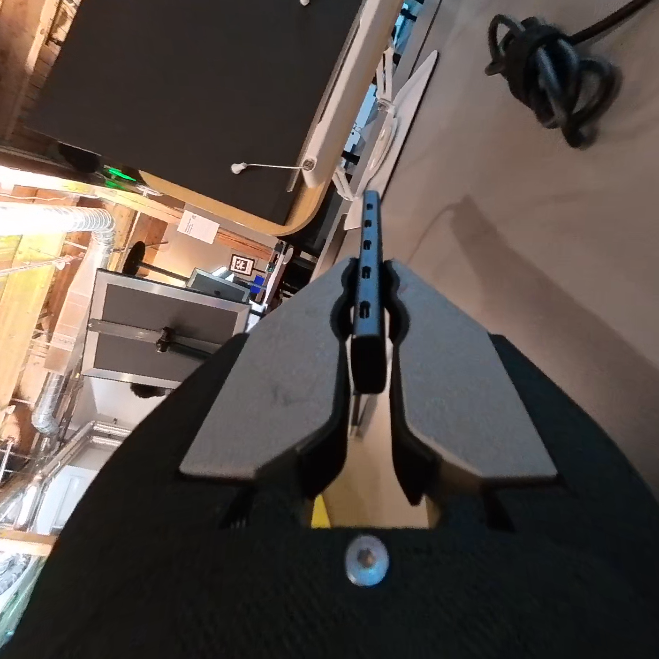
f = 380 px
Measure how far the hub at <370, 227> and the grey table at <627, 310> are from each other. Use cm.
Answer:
9.2 centimetres
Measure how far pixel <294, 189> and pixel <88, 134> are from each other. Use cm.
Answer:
30.8 centimetres
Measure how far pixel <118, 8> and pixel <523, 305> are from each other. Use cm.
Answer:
64.0 centimetres
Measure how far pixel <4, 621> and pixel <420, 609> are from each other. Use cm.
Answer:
770.9 centimetres
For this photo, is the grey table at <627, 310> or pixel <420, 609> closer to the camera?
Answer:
pixel <420, 609>
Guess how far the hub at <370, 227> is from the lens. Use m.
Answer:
0.148 metres
